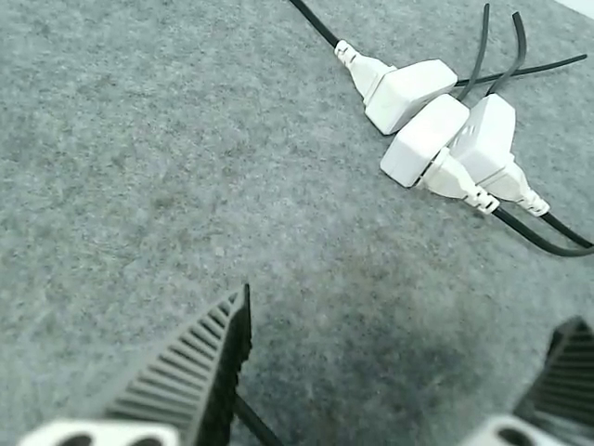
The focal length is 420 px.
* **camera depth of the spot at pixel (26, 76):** 6 in.
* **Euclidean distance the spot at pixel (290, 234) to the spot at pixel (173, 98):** 3 in.
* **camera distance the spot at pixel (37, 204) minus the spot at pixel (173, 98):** -1 in.
